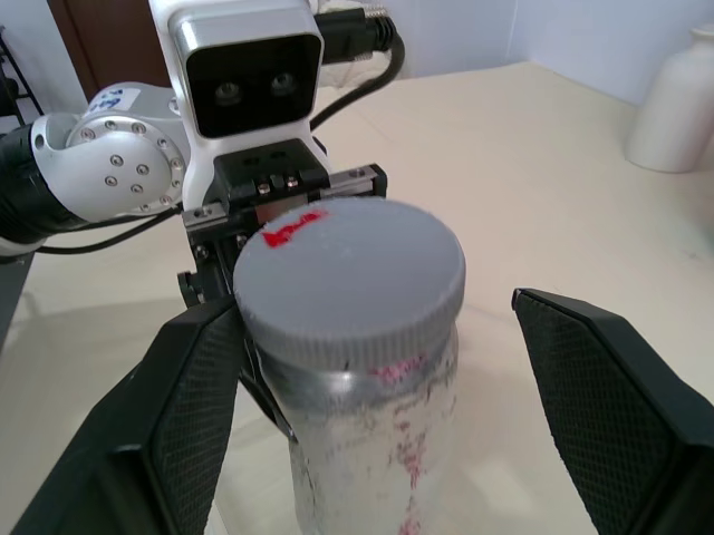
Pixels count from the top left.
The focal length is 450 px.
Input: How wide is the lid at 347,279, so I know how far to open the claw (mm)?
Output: 47mm
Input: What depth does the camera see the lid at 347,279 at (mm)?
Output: 89mm
